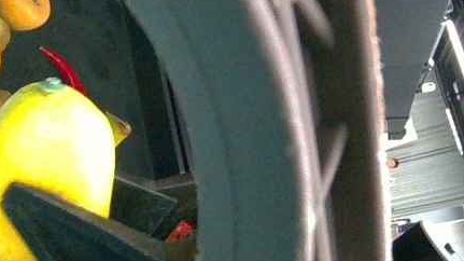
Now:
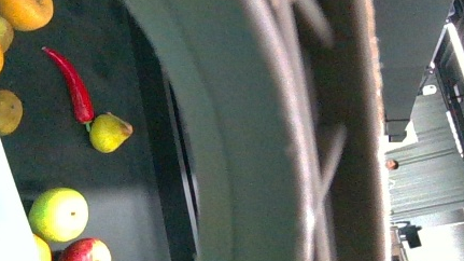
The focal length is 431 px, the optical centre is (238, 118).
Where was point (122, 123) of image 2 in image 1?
[120, 122]
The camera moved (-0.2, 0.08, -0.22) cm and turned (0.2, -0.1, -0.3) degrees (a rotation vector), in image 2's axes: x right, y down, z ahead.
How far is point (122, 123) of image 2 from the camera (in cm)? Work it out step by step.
Match in image 1: (120, 122)
Lens distortion: small
With the camera's turn undone = (120, 122) rotated by (-0.2, 0.1, 0.3) degrees = (121, 123)
Shift in x = 121 - 122 = -1 px, too small to triangulate
Estimated depth ≈ 79.5 cm
